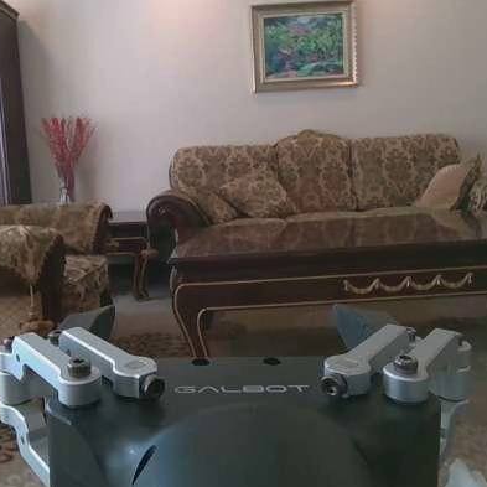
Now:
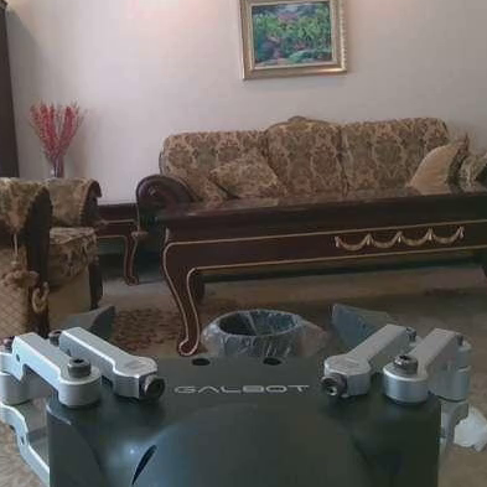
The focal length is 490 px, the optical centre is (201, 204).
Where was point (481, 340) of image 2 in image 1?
[485, 384]
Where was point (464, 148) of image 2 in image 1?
[475, 169]
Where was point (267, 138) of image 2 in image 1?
[276, 153]
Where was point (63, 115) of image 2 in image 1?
[74, 127]
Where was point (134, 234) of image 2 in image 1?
[144, 253]
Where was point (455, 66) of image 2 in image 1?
[468, 80]
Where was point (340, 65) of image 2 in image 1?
[351, 78]
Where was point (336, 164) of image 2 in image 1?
[346, 180]
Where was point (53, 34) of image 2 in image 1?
[65, 44]
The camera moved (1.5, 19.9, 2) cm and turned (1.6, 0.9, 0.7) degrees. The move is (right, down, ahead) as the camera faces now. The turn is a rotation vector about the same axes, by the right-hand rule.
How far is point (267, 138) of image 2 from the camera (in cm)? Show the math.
In image 1: (276, 153)
Lens distortion: small
With the camera's turn undone = (276, 153) rotated by (-1.6, -0.9, -0.7) degrees = (267, 166)
Shift in y = 166 − 138 = 28 px
Pixels from centre = 166 − 204 = -38 px
Depth = (focal length × move down − pixels from centre × move ahead) / shift = (490 × 19.9 − (-38) × 2) / 28 = (9751 − (-76)) / 28 = 9827 / 28 = 351.0 cm
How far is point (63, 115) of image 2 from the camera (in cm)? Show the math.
In image 1: (74, 127)
Lens distortion: small
With the camera's turn undone = (74, 127) rotated by (-1.6, -0.9, -0.7) degrees = (65, 142)
Shift in y = 142 − 115 = 27 px
Pixels from centre = 142 − 204 = -62 px
Depth = (focal length × move down − pixels from centre × move ahead) / shift = (490 × 19.9 − (-62) × 2) / 27 = (9751 − (-124)) / 27 = 9875 / 27 = 365.7 cm
